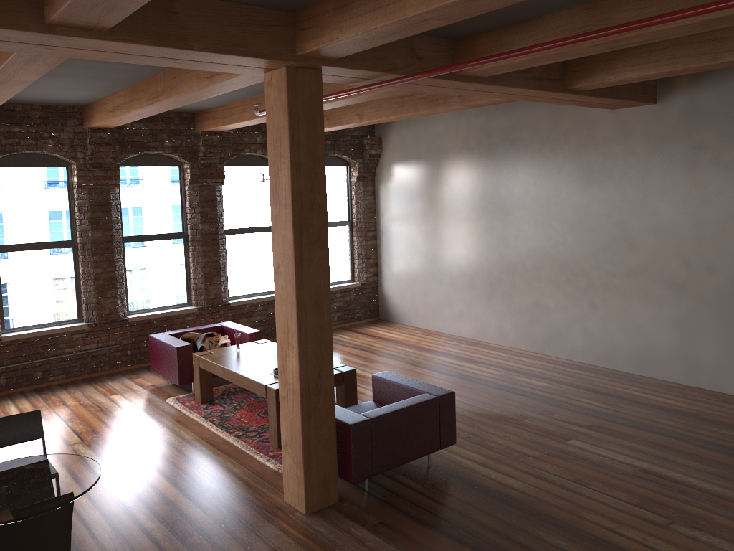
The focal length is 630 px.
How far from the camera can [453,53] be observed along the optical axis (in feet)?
16.3

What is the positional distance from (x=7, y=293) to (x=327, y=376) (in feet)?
16.7

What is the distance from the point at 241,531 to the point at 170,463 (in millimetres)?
1390

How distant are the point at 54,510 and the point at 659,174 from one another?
6.54 m

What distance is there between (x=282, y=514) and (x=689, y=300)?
4924 mm

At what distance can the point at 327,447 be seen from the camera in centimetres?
452

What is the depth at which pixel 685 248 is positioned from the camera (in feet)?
22.5

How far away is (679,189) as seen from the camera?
686 centimetres

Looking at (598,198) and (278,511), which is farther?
(598,198)

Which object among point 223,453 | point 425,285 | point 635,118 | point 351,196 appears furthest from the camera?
point 351,196

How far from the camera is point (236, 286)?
31.2ft

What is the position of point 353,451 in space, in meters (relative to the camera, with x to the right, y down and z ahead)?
(-0.09, 1.46, 4.53)

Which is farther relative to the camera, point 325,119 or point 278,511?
point 325,119

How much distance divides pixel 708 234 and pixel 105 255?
7.10 meters

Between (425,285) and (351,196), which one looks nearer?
(425,285)

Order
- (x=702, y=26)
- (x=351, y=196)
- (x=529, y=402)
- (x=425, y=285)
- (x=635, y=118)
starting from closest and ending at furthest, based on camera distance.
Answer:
(x=702, y=26), (x=529, y=402), (x=635, y=118), (x=425, y=285), (x=351, y=196)

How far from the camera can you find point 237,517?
4.45m

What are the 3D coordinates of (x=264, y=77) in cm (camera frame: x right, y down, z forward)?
(-71, -116, 438)

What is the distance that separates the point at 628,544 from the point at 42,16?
177 inches

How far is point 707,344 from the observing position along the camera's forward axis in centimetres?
677

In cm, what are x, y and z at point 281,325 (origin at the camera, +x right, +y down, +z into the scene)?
(-60, 56, 448)

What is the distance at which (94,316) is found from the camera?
811 centimetres

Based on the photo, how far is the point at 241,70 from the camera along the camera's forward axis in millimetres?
4280
